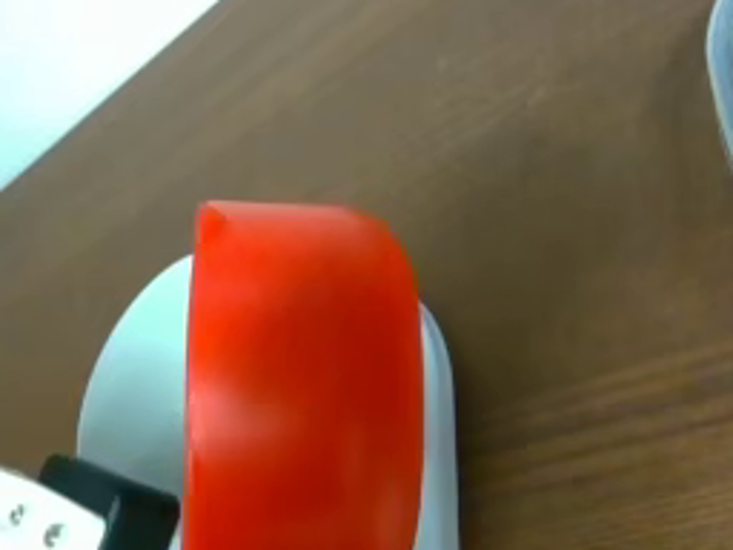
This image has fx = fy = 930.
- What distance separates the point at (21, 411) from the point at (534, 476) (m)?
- 0.407 meters
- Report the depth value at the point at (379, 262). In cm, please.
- 10.8 centimeters
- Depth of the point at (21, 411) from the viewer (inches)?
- 24.2 inches
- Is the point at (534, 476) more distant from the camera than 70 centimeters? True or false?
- false
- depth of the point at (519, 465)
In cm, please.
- 34.3 centimeters
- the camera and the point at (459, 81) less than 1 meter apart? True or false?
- true
